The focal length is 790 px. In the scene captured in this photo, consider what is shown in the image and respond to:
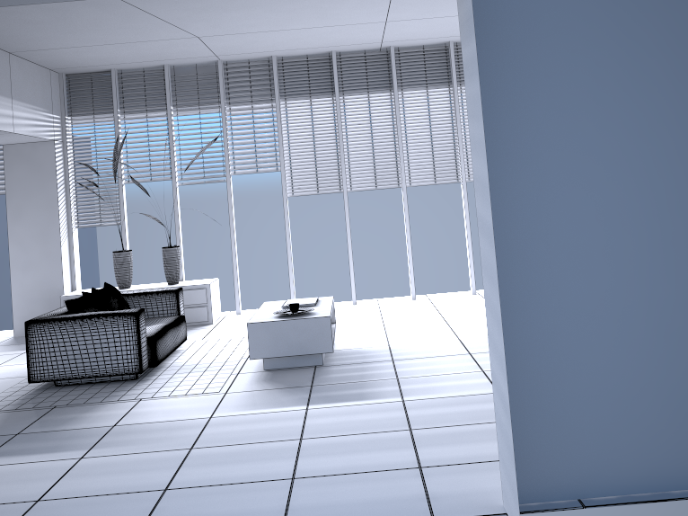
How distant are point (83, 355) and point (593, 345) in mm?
4250

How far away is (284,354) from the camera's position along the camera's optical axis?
6.27 m

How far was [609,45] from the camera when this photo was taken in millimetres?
3232

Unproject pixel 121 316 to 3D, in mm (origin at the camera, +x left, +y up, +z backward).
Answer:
(1715, -444, -6254)

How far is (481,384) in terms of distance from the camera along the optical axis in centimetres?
535

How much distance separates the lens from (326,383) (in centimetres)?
577

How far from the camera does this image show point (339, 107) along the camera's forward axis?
9375 mm

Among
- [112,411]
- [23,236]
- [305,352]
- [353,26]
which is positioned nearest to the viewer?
[112,411]

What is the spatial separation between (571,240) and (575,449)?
2.80ft

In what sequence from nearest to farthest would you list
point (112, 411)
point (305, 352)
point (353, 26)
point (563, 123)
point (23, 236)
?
point (563, 123), point (112, 411), point (305, 352), point (353, 26), point (23, 236)

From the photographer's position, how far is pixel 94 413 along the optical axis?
5512 millimetres

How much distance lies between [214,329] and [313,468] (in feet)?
15.7

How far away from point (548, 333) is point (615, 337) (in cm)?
28

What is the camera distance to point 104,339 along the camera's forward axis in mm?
6268

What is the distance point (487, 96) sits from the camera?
325 cm

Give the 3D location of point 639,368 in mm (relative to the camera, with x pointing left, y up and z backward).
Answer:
(-1219, -447, -3338)

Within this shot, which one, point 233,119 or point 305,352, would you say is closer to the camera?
point 305,352

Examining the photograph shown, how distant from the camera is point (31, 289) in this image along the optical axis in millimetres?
9307

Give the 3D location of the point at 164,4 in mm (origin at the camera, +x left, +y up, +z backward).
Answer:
(1528, 2148, -6531)

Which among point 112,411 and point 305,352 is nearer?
point 112,411

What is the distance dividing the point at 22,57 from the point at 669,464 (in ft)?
24.6

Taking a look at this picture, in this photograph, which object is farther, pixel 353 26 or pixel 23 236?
pixel 23 236

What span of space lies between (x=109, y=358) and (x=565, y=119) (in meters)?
4.29
